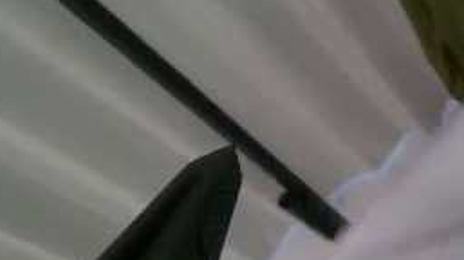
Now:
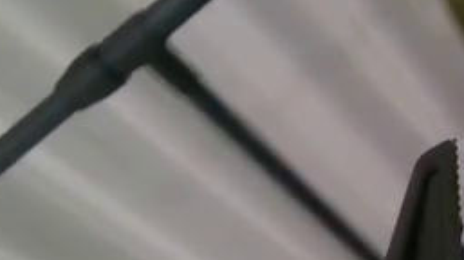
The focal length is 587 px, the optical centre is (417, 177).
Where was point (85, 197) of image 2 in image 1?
out of view
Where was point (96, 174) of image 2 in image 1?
out of view
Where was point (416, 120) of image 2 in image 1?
[292, 3]
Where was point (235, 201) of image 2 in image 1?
[100, 85]
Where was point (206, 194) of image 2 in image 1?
[66, 77]
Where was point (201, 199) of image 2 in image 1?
[60, 83]
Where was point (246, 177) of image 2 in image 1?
[110, 60]
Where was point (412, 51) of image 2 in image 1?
out of view
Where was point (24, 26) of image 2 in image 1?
out of view
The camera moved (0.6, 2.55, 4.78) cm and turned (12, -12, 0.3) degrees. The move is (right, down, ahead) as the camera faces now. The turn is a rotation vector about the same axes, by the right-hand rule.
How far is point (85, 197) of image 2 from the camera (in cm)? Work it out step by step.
In image 1: out of view, so can't triangulate
Depth by eye ~ 108.1 cm
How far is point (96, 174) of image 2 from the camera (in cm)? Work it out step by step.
In image 1: out of view, so can't triangulate
Depth by eye ~ 106.6 cm
